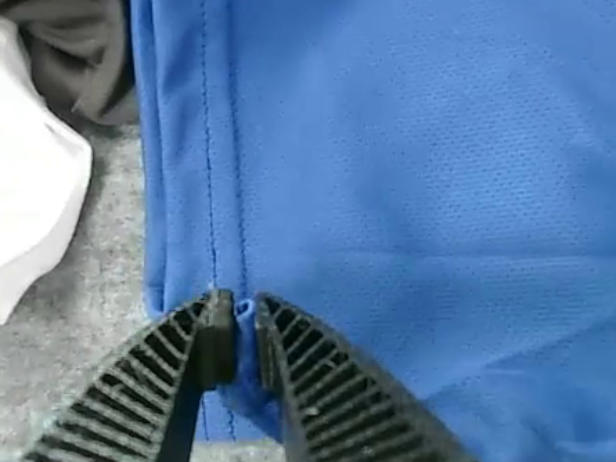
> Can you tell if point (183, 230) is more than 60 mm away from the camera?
yes
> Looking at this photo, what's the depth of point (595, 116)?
Its depth is about 147 mm.
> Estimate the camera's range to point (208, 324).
It's roughly 116 mm from the lens.
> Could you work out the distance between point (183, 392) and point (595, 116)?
Estimated: 110 mm.
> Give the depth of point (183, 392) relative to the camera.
It's roughly 104 mm from the lens.
